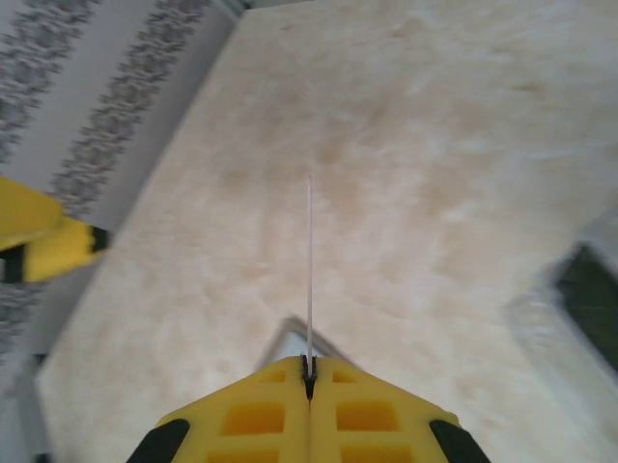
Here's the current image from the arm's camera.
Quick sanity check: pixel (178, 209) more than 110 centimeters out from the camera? no
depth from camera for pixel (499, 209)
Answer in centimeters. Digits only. 26.2
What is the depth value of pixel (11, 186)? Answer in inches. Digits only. 7.1
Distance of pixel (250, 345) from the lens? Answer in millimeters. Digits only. 358
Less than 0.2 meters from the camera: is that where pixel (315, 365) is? yes
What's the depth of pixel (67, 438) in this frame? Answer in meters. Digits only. 0.496
